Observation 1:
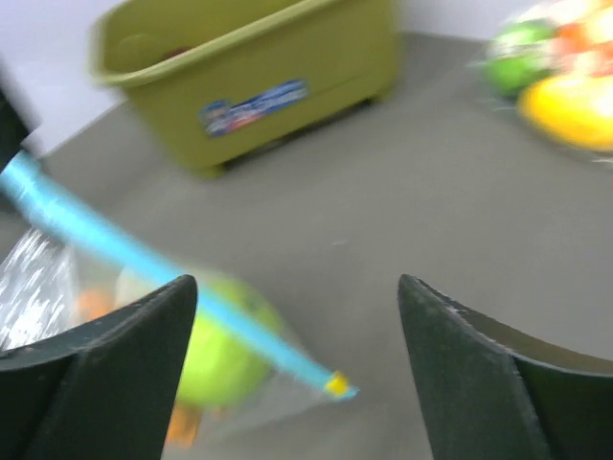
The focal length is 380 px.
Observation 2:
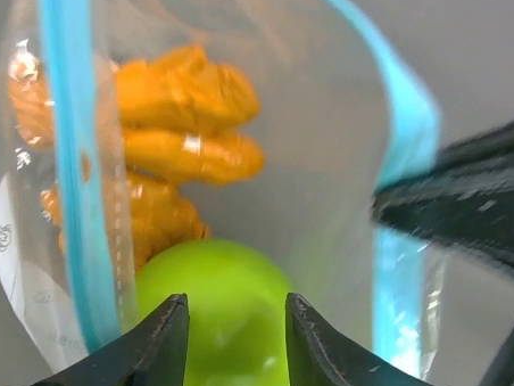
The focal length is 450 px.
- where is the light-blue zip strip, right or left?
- left
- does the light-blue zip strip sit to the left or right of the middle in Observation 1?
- left
